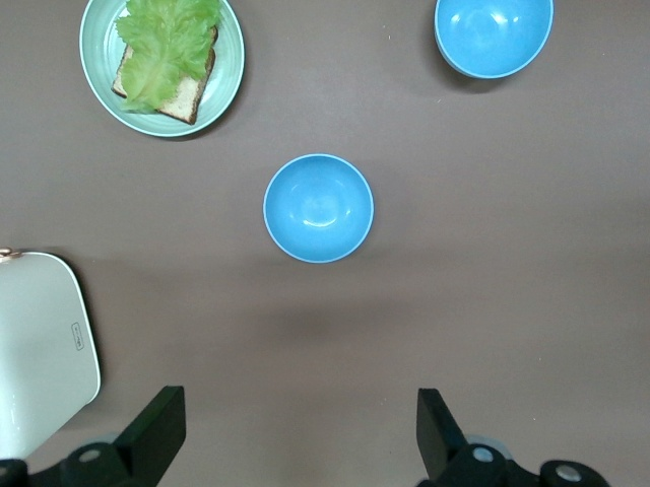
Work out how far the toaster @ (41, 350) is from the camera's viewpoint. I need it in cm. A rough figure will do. Its depth is about 45 centimeters.
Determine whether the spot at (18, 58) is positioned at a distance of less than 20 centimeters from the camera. No.
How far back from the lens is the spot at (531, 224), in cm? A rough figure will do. It's about 54 centimeters away.
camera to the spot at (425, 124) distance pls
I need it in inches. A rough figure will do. Close to 20 inches.
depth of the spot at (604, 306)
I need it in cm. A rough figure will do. 56 centimeters from the camera.
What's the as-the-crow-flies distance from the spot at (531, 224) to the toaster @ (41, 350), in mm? Around 635 millimeters.
